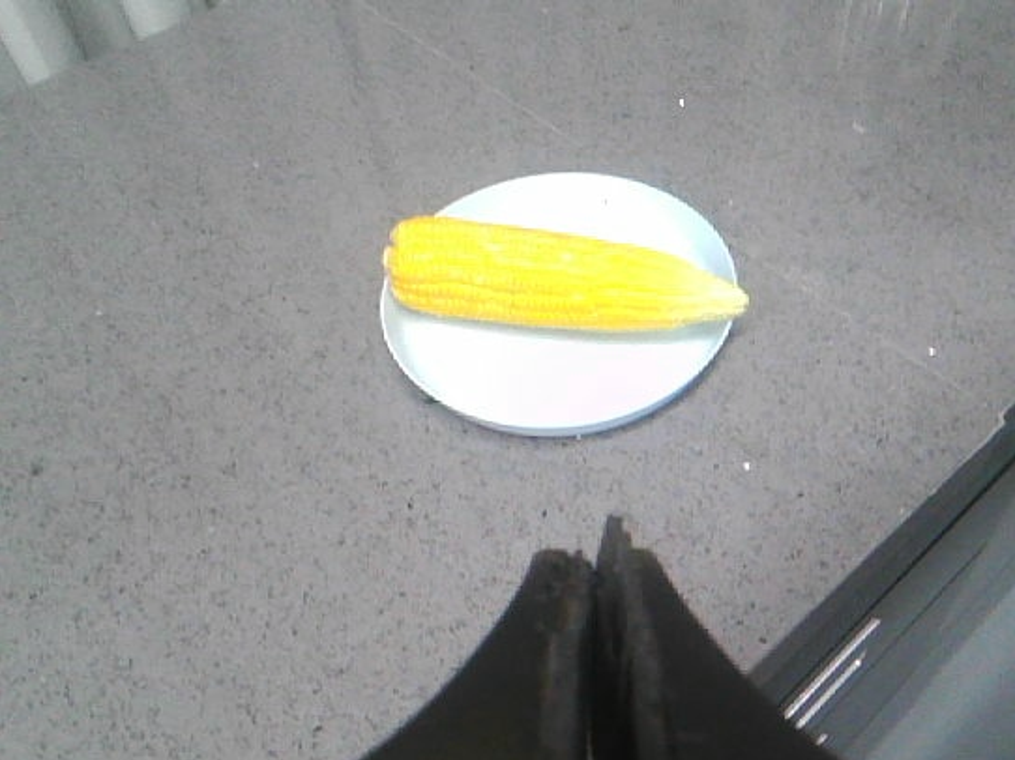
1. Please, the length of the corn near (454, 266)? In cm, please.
~18.0cm
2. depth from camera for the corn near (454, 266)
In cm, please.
~44.7cm
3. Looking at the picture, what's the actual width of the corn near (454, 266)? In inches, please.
~1.8in
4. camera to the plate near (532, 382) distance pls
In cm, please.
~45.3cm
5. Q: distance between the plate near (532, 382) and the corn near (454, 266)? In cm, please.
~6.8cm
